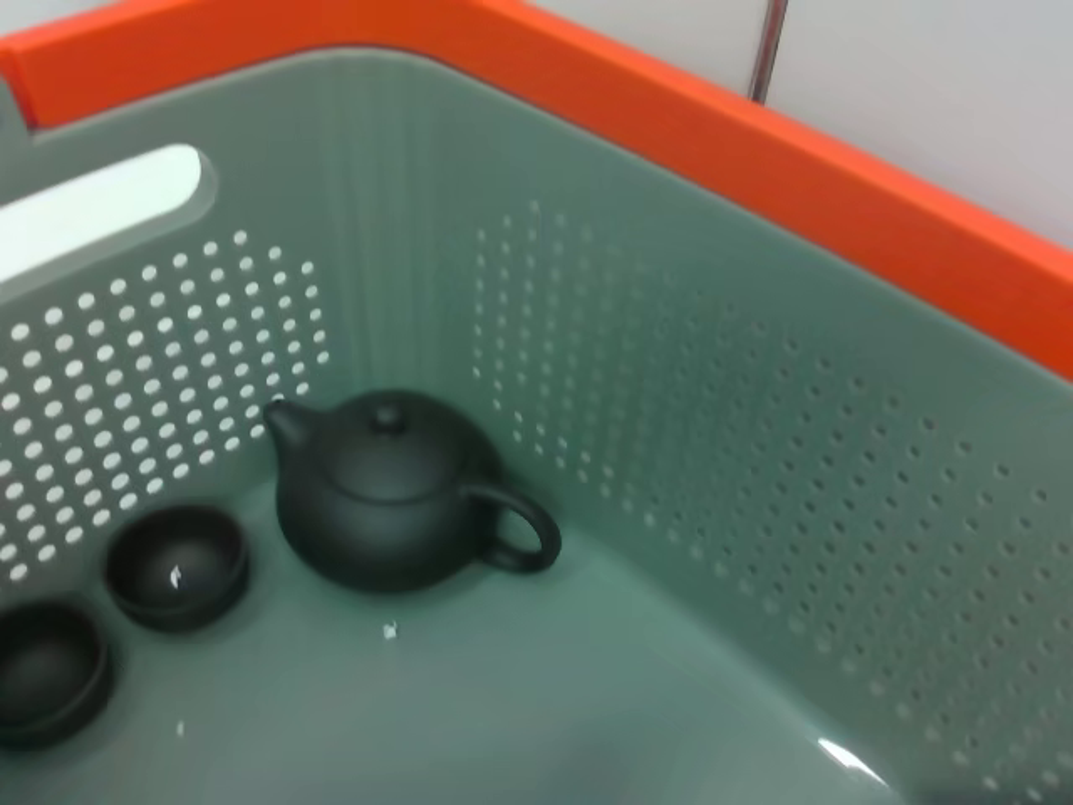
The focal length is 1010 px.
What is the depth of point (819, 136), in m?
0.243
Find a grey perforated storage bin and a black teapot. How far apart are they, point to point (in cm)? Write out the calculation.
Grey perforated storage bin: pixel (802, 477), depth ~ 29.6 cm
Black teapot: pixel (393, 495), depth ~ 34.5 cm
Difference in the image plane ~ 12.7 cm
Depth difference = 34.5 - 29.6 = 4.9 cm
Straight-line distance = sqrt(difference in the image plane**2 + depth difference**2) = sqrt(12.7**2 + 4.9**2) = 13.6 cm
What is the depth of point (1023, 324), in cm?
22.4
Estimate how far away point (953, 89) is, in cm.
24.7
